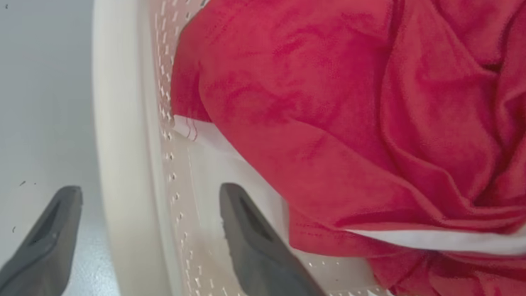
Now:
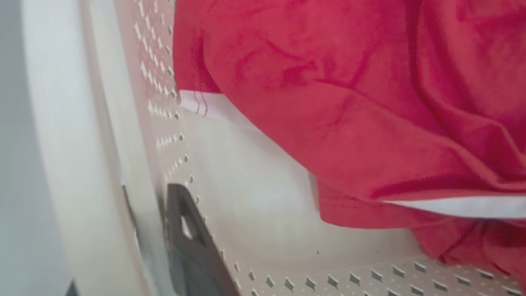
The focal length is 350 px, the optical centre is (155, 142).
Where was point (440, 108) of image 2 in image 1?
moved
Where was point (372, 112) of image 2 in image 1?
moved
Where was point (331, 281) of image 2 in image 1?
out of view
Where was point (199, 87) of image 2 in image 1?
moved
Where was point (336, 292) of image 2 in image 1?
out of view
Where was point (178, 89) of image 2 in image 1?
moved
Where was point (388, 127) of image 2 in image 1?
moved
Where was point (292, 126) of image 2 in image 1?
moved
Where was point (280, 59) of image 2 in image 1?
moved
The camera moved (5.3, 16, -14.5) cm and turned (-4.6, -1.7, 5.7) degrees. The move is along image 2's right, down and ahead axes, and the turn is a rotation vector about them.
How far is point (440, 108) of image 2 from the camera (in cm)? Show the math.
Match in image 1: it moved, so can't triangulate
Depth by eye ≈ 15.4 cm
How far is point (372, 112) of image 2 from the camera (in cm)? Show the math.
Match in image 1: it moved, so can't triangulate
Depth by eye ≈ 15.9 cm
